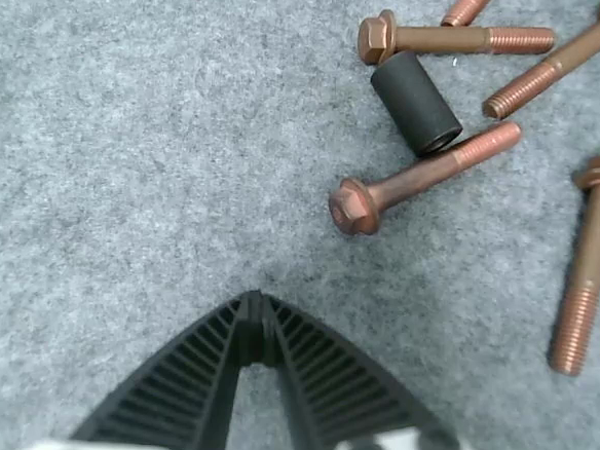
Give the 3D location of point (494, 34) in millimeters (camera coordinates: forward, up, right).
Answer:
(175, 71, 73)

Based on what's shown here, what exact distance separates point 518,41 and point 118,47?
0.152 meters

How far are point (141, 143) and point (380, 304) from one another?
0.102 meters

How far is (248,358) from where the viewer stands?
0.120 metres

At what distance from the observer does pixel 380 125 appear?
0.569 ft

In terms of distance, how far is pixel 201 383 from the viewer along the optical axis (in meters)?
0.096

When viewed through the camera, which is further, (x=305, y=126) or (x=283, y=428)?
(x=305, y=126)

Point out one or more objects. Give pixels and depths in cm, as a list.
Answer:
- bolt (425, 171): 15.9 cm
- sleeve (417, 100): 16.0 cm

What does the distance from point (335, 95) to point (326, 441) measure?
5.11 inches

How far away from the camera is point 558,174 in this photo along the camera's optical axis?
0.563 ft

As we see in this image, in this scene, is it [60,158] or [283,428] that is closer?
[283,428]

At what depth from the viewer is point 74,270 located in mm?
154

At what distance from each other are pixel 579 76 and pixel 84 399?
21.2 cm

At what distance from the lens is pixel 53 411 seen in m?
0.140

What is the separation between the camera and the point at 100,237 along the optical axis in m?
0.157

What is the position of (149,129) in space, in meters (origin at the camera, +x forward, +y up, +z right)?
(0.169, 0.035, -0.055)

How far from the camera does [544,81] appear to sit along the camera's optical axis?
17.2cm

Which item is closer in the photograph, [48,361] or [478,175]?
[48,361]
